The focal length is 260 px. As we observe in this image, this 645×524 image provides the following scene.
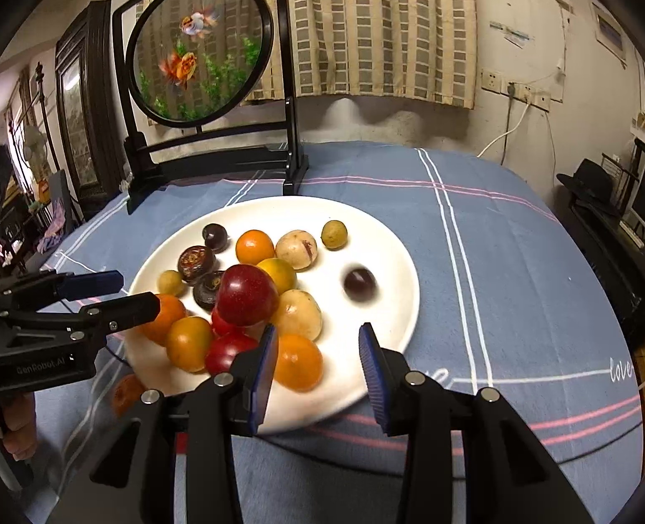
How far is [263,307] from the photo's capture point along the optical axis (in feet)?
0.497

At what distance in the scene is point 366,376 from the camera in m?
0.098

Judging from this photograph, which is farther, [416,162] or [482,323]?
[416,162]

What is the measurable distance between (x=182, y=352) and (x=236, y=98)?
367 millimetres

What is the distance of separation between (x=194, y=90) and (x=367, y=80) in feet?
2.054

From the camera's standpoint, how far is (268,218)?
29.1 cm

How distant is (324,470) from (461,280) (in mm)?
193

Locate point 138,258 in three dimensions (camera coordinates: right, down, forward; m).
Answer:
(-0.243, -0.005, 0.278)

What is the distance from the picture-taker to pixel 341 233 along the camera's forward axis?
0.251 metres

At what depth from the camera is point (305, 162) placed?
0.431m

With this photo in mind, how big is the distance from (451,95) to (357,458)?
947mm

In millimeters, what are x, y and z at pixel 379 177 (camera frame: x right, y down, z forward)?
(88, -130, 374)

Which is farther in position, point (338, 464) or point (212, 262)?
point (212, 262)

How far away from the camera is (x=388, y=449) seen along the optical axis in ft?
0.393

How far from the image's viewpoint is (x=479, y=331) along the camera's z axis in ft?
0.567

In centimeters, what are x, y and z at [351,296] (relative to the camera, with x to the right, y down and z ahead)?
(2.3, 2.7, 20.2)

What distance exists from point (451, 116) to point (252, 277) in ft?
3.266

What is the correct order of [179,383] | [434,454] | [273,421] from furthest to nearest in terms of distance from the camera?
1. [179,383]
2. [273,421]
3. [434,454]

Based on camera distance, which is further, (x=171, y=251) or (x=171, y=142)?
(x=171, y=142)

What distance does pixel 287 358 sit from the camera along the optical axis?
141 millimetres

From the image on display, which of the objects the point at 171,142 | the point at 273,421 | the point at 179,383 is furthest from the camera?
the point at 171,142

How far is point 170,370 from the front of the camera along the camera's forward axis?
15.5 centimetres

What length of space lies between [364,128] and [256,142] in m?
0.460
